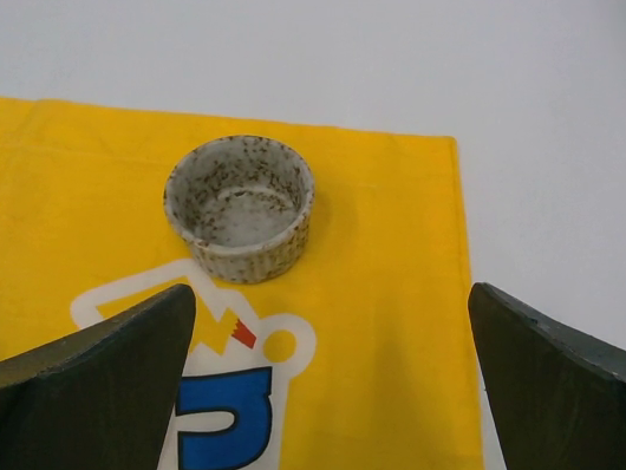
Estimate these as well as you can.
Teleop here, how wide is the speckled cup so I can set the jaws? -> Just about 69 millimeters.
